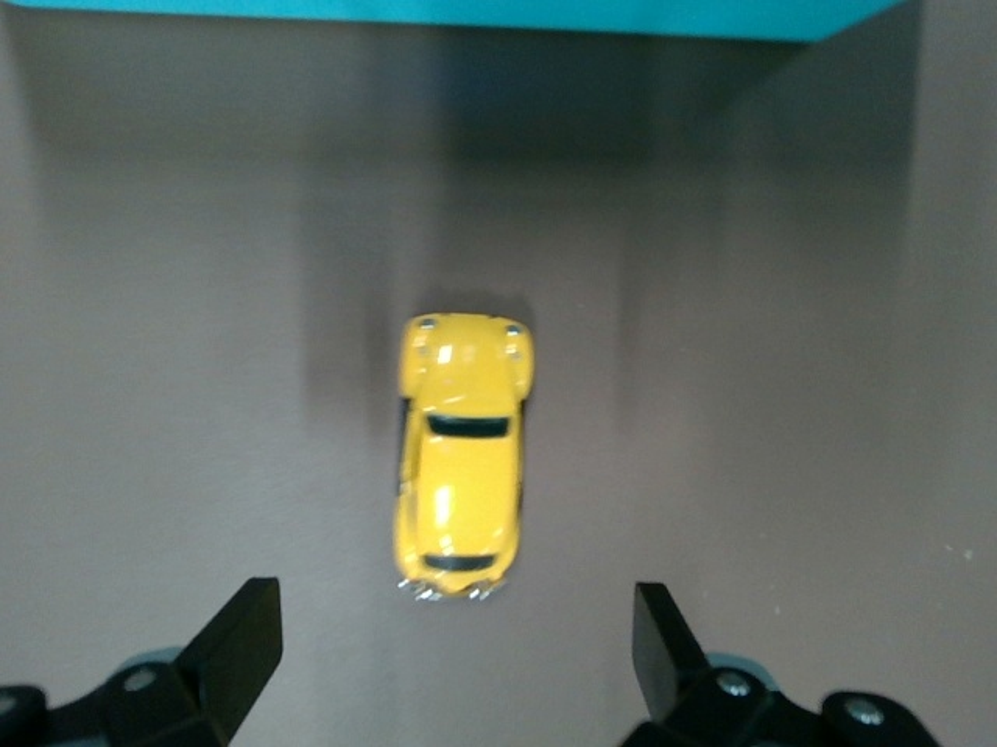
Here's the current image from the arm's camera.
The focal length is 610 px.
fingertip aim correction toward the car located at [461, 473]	2 mm to the left, then 23 mm up
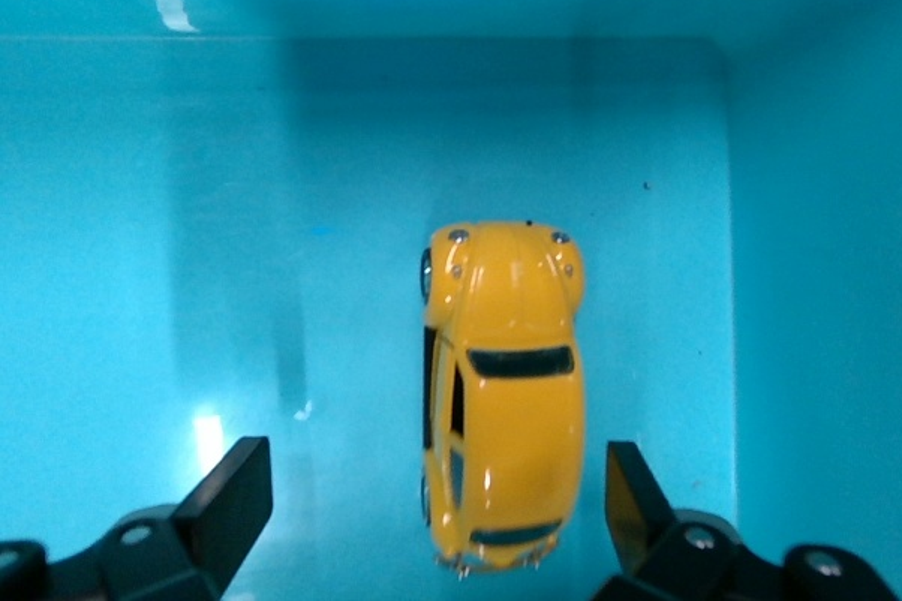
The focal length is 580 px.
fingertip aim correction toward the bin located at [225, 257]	77 mm to the left, then 51 mm up
